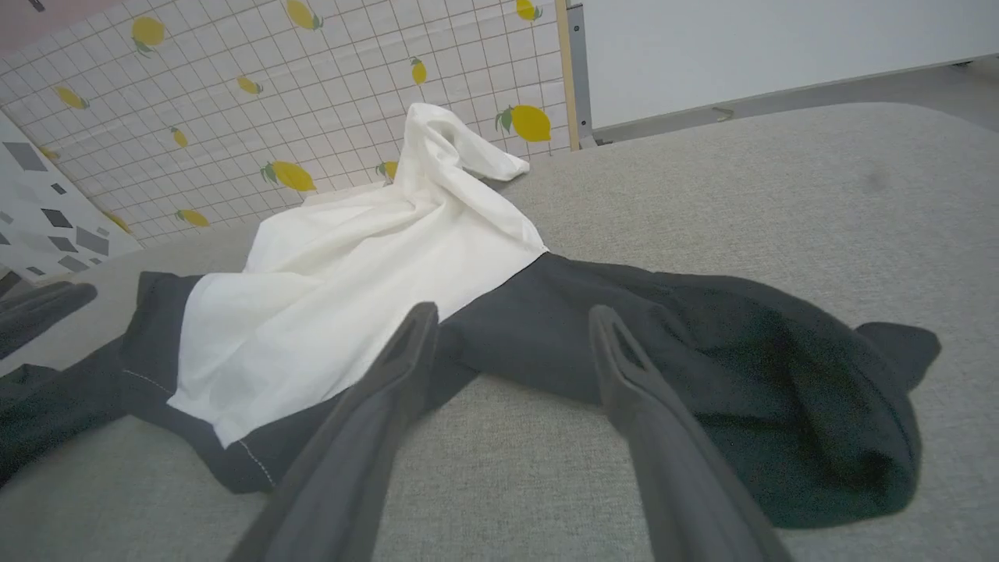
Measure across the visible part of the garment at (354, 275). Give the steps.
True size ~ 31.3 cm
Edge pixels: (183, 411), (508, 154)
Size in the image = sqrt((508 - 183)**2 + (411 - 154)**2) = 414 px
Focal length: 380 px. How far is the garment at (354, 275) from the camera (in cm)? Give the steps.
Depth = focal length * true size / size in the image = 380 * 31.3 / 414 = 28.7 cm
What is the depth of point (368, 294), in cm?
26.0
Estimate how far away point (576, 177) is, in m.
0.343
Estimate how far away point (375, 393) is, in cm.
7.7
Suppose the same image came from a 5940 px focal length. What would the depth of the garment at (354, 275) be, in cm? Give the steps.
Depth = focal length * true size / size in the image = 5940 * 31.3 / 414 = 449.1 cm
